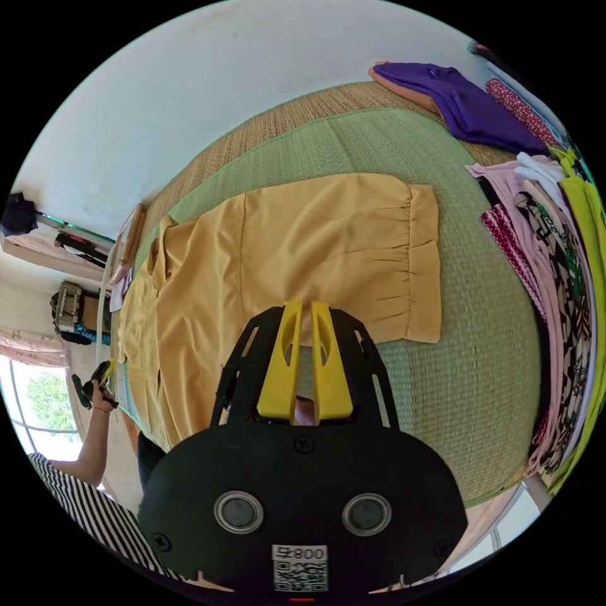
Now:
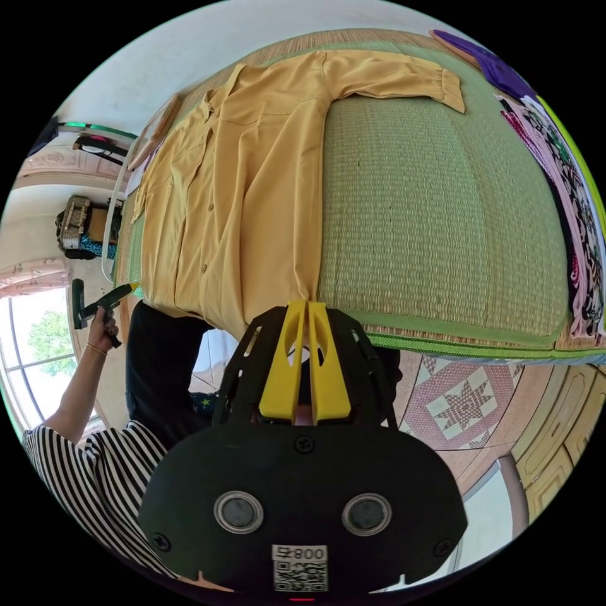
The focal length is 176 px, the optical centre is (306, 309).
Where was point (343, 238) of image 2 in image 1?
hidden
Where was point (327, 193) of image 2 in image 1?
hidden
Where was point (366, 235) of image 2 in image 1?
hidden
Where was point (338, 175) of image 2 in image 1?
hidden
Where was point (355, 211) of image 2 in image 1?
hidden
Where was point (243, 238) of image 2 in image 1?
hidden
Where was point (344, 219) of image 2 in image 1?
hidden
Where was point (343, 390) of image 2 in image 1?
on the gripper
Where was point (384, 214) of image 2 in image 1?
hidden
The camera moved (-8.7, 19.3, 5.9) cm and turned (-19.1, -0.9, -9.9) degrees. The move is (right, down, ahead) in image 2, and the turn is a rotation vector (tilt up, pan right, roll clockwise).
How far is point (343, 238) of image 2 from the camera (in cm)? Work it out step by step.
In image 1: hidden, so can't triangulate
Estimated depth ≈ 17.5 cm
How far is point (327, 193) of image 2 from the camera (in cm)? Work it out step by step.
In image 1: hidden, so can't triangulate
Estimated depth ≈ 17.7 cm
